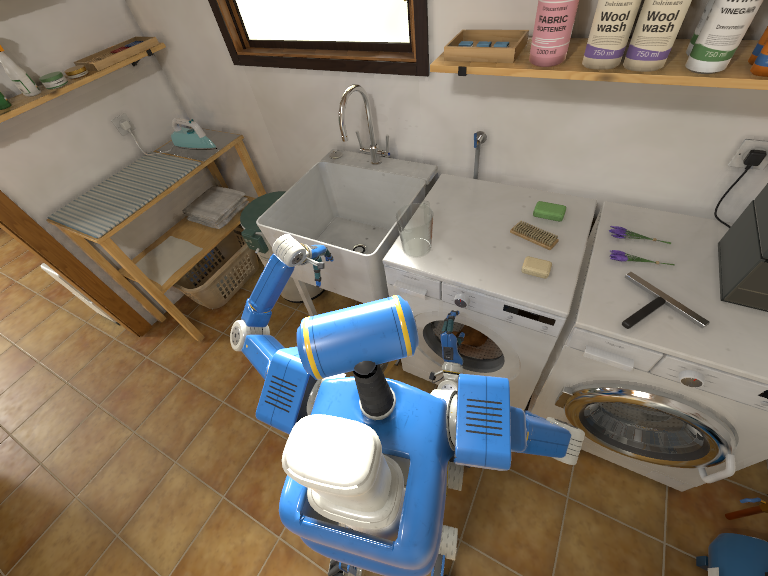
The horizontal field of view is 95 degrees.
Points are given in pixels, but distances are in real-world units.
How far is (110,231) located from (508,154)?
1.71 metres

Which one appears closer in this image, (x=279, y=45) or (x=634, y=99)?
(x=634, y=99)

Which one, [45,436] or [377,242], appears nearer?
[377,242]

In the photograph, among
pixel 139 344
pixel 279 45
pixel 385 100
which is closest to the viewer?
pixel 385 100

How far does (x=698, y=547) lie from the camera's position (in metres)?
1.28

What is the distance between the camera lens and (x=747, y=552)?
42.19 inches

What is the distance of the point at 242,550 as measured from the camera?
1452mm

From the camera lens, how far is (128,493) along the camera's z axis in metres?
1.65

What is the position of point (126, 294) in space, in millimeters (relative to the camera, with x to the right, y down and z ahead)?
(-1532, 39, 2107)

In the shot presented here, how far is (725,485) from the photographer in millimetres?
1386

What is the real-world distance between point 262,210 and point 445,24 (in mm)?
1224

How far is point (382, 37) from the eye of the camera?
132.6 cm

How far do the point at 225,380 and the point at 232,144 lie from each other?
131.0 centimetres

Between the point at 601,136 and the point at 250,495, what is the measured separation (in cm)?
198.5

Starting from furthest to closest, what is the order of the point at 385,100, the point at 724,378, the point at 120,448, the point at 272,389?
the point at 120,448, the point at 385,100, the point at 724,378, the point at 272,389

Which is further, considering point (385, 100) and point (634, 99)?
point (385, 100)

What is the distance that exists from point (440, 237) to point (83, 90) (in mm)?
1825

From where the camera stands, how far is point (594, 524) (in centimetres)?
136.1

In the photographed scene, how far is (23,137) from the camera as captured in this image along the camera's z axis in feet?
5.03

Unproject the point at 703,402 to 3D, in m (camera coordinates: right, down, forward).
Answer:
(0.874, 0.313, 0.969)

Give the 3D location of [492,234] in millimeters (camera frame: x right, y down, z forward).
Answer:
(378, -186, 1233)

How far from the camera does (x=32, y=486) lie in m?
1.73

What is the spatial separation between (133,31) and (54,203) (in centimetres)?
93.9
